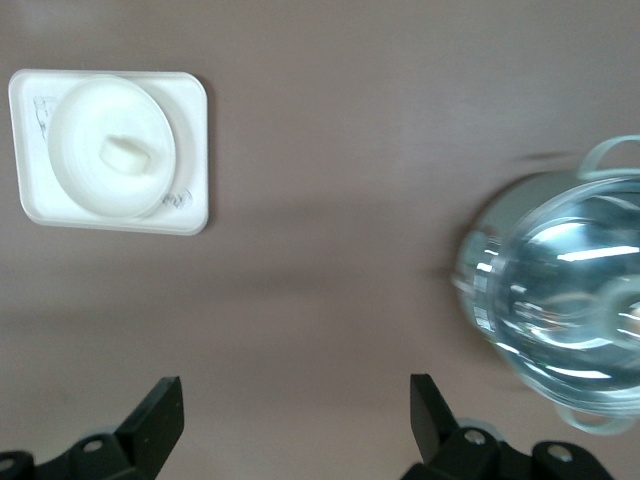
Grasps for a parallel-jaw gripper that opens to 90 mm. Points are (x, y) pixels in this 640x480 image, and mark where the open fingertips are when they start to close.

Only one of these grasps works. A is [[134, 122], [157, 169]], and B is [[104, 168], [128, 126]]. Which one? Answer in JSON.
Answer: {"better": "B", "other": "misses"}

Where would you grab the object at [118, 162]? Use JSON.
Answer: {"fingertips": [[115, 134], [139, 179]]}

